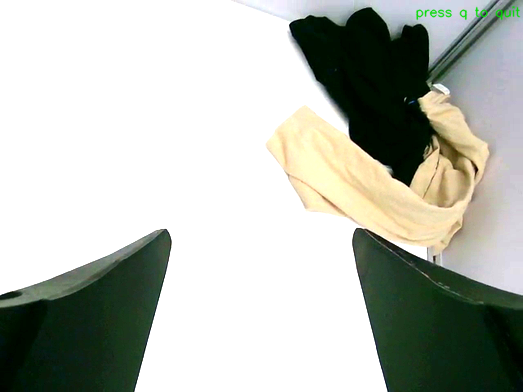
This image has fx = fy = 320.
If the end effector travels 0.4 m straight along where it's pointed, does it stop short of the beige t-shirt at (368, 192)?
no
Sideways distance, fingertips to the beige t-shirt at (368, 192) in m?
right: 0.163 m
